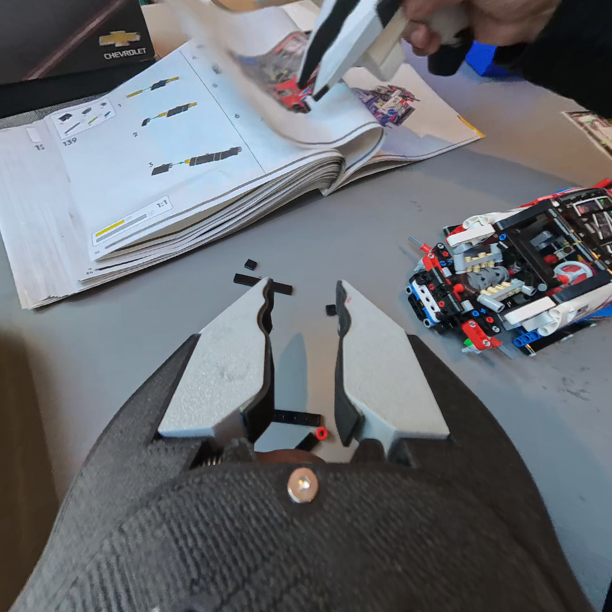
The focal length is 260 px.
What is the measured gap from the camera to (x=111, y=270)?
0.612 ft

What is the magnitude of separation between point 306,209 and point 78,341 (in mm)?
212

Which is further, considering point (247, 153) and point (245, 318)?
point (247, 153)

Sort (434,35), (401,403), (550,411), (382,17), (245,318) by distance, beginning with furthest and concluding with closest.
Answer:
1. (434,35)
2. (550,411)
3. (382,17)
4. (245,318)
5. (401,403)

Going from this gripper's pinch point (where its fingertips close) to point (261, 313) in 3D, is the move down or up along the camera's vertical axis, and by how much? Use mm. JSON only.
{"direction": "down", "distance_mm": 18}

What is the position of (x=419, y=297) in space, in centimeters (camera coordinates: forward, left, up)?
(21.2, -9.4, 0.7)

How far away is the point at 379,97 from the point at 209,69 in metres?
0.226

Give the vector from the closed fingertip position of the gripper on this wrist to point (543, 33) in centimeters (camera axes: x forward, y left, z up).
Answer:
(5.5, -19.2, 20.5)

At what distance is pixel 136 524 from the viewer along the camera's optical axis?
1.76 inches

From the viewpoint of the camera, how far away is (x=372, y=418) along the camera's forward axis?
6.6cm

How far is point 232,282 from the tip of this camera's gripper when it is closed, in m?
0.085

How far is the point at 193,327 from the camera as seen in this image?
0.192 m

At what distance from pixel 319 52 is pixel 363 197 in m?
0.126

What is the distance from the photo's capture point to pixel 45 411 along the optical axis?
0.158 m

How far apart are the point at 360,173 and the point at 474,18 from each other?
145mm

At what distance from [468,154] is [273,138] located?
26.7 centimetres

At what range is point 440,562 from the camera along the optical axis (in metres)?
0.041

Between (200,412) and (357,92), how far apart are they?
0.426 meters

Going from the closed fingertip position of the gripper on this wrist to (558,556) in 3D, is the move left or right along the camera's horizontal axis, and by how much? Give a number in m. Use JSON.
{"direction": "right", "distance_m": 0.044}

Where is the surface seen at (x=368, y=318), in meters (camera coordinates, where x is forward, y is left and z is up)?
(0.101, -0.025, -0.005)

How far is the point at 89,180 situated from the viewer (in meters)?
0.215

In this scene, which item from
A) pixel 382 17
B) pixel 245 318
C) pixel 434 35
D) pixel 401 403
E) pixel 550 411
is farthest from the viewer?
pixel 434 35

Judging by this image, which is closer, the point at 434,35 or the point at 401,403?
the point at 401,403

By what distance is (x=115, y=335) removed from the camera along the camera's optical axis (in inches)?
7.17

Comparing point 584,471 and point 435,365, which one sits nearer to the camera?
point 435,365

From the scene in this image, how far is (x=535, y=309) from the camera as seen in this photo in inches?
7.33

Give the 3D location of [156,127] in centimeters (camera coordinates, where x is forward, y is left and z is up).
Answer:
(22.9, 13.3, 15.9)
